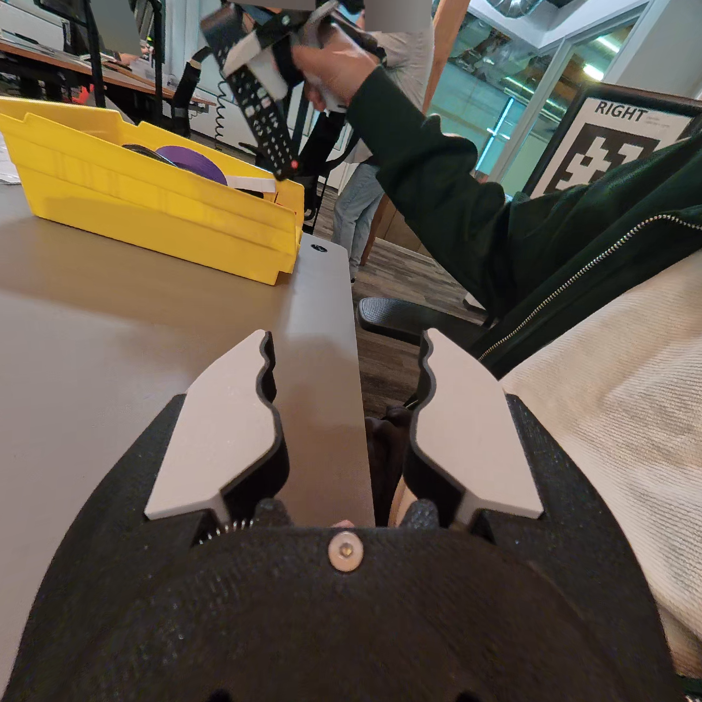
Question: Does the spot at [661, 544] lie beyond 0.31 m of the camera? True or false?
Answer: False.

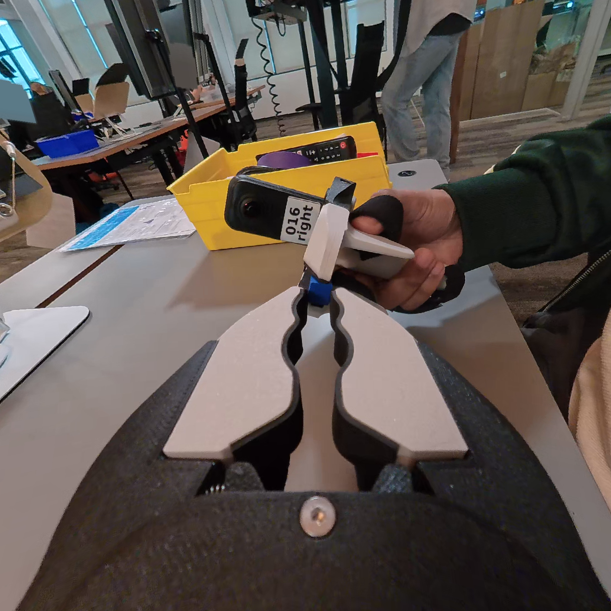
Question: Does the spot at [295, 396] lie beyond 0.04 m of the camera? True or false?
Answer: True.

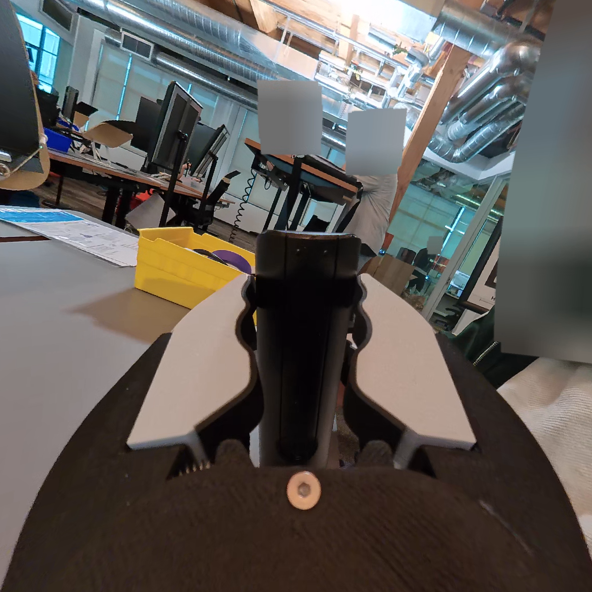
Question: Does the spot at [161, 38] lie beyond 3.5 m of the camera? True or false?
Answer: True.

